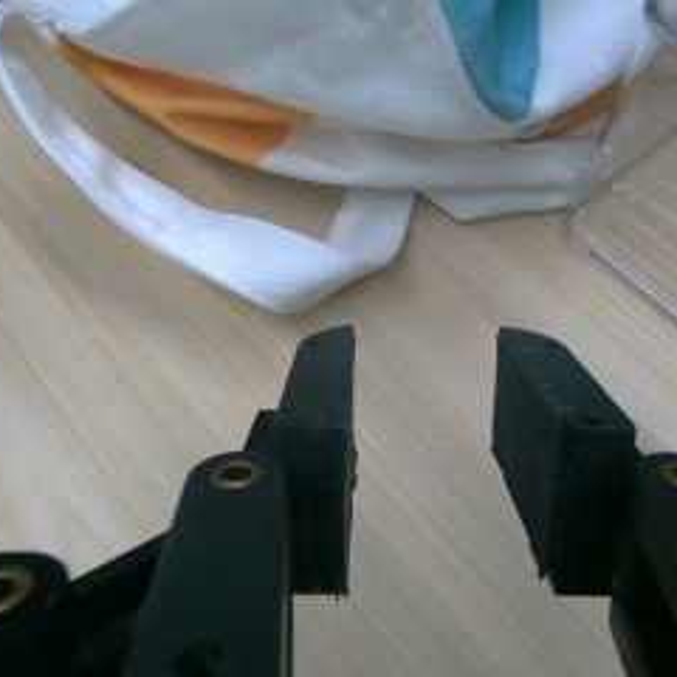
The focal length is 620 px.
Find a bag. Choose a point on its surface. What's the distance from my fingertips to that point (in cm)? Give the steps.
Where the fingertips would meet: at (422, 373), depth ≈ 11.2 cm
Bag: at (393, 100), depth ≈ 14.6 cm
Forward = object depth - fingertip depth = 14.6 - 11.2 = 3.4 cm
Right of the fingertips ≈ -0.4 cm
Down from the fingertips ≈ -6.3 cm
Distance = sqrt(forward^2 + right^2 + down^2) = sqrt(3.4^2 + (-0.4)^2 + (-6.3)^2) = 7.2 cm
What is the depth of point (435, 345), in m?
0.18
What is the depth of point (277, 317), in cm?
18.4
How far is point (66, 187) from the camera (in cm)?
20.9
